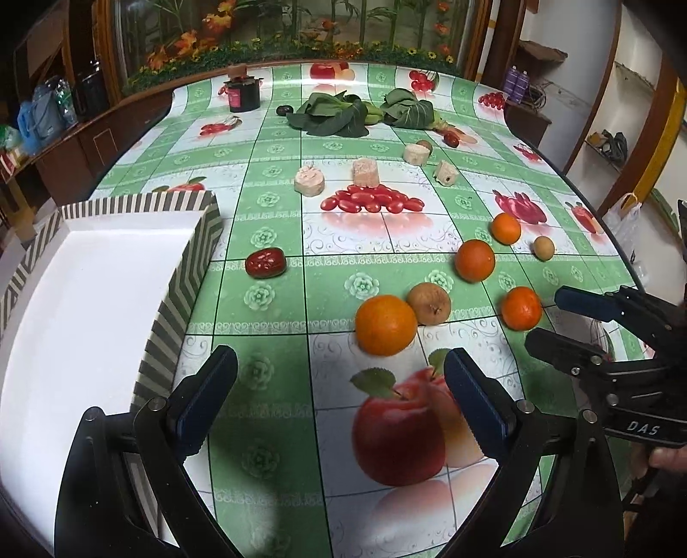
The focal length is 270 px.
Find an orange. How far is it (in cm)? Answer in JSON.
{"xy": [385, 320], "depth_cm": 13.1}
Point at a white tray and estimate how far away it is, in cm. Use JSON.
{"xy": [165, 237], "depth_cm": 18.7}
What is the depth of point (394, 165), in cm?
27.5
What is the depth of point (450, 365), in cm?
10.4
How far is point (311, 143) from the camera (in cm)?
29.4
